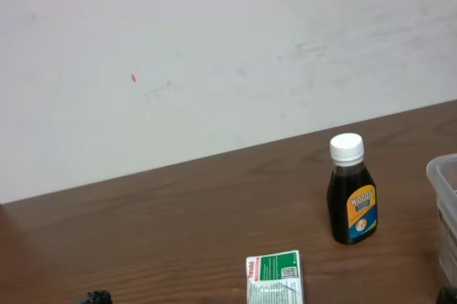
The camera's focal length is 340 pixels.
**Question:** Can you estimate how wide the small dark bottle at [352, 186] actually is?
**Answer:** 4.4 centimeters

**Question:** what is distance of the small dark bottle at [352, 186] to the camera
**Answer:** 31.5 centimeters

